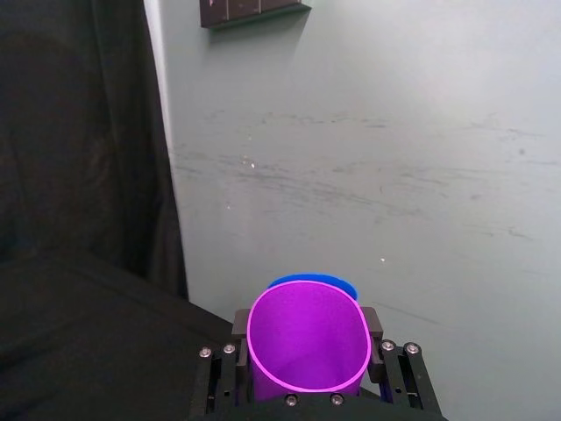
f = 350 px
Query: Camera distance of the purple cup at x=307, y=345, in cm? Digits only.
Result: 17.2
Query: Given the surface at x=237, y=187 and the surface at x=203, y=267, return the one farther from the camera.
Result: surface at x=203, y=267
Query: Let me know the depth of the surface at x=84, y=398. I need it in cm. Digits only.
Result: 37.0
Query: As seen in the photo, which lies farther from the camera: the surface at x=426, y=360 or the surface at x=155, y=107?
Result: surface at x=155, y=107
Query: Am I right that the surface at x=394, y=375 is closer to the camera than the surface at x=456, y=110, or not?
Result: yep
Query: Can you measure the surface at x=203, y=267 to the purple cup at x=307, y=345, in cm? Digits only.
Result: 87.5
